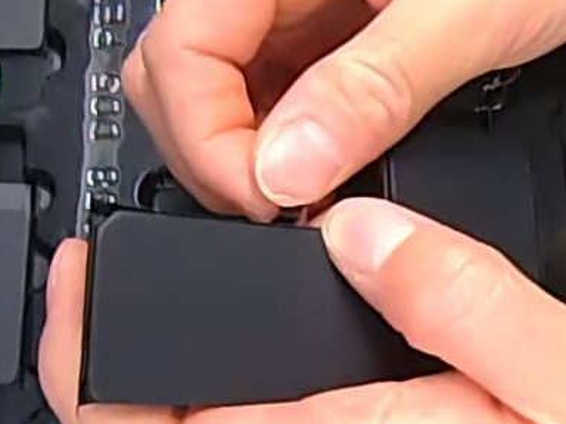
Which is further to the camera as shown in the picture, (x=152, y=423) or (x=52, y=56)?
(x=52, y=56)

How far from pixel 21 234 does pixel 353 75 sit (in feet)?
0.438

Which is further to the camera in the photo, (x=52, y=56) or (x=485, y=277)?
(x=52, y=56)

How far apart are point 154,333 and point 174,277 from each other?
0.034 feet

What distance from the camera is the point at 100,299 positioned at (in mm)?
146

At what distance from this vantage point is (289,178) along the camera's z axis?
16.2cm

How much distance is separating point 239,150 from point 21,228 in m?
0.116

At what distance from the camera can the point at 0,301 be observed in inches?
10.02

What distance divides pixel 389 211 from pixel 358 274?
1.3cm

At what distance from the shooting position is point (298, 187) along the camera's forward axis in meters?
0.162

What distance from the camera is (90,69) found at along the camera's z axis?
0.260 meters

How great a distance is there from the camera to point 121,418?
14.4 centimetres

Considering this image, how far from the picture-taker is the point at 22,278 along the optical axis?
25.6 centimetres

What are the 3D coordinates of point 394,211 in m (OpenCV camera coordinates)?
(0.020, 0.000, 0.164)

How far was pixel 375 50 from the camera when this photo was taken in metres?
0.165

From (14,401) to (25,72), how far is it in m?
0.100

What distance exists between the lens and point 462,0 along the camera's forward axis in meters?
0.164

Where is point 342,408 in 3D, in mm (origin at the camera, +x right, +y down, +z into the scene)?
(10, 33, 150)

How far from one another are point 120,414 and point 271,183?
0.048m

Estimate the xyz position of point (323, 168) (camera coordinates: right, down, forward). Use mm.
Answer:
(7, -8, 164)

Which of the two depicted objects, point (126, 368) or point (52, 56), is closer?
point (126, 368)
